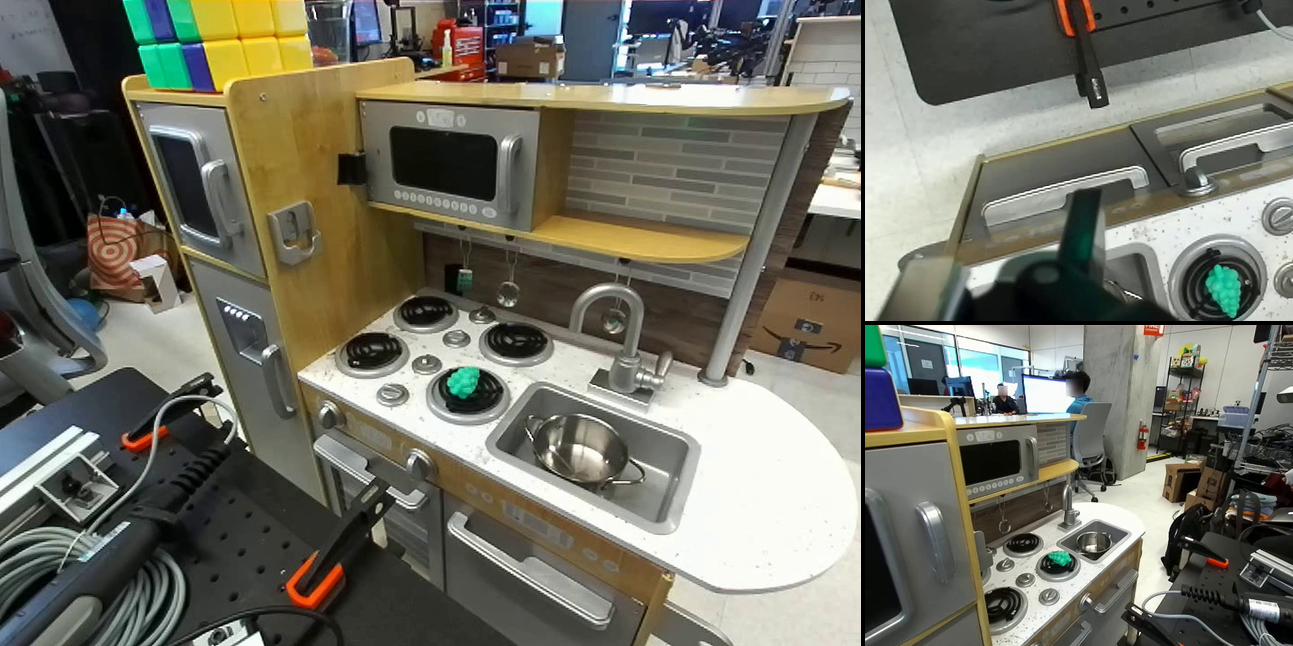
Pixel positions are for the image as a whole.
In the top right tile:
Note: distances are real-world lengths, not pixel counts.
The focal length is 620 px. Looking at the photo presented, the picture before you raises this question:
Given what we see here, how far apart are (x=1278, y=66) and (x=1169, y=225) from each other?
66.0 centimetres

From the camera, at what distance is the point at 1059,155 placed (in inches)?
47.19

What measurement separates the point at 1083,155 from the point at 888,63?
0.443 m

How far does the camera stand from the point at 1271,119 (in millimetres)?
1064

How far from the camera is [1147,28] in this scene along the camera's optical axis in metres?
0.762

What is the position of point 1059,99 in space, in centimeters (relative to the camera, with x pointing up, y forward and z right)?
(12.9, 132.9, -3.8)

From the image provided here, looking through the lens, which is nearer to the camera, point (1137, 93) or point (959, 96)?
point (959, 96)

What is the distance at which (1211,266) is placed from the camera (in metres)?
0.809

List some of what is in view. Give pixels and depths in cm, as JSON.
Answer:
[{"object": "black table", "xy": [1167, 28], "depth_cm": 76.3}, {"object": "white speckled cooktop", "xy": [1237, 215], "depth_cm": 80.7}]

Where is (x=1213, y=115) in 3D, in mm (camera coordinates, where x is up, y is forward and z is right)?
(84, 1153, 254)

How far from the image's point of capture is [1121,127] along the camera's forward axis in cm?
128.7

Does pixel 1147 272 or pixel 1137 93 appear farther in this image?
pixel 1137 93

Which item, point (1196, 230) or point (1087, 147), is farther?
point (1087, 147)

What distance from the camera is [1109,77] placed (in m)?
1.293

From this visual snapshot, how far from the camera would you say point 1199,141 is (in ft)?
3.455

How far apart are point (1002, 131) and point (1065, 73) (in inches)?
23.48

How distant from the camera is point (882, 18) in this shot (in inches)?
49.56

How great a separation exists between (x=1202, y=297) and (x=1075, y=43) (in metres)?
0.372
